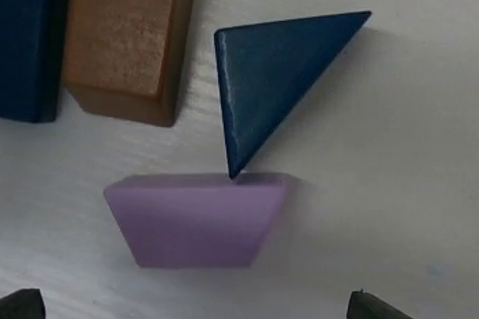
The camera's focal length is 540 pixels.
1. If a robot sorting these two by position mixed up its rule and ordered them left-to-right instead of right-to-left, which comes first, the brown-orange block at (123, 32) or the lavender trapezoid?
The brown-orange block.
2. If this photo were flipped top-to-bottom, which side of the blue bar would the lavender trapezoid be on: right or left?
Right.
3. Would 'it's to the right of the blue bar' be a correct hint for locating the blue triangle in this photo?
Yes.
4. After a quarter turn clockwise, is the blue triangle above or below the brown-orange block at (123, 32)?
Below.
5. To crop the brown-orange block at (123, 32) out of the photo while keeping the lavender trapezoid, which edge should you trim from: bottom or top?
Top.
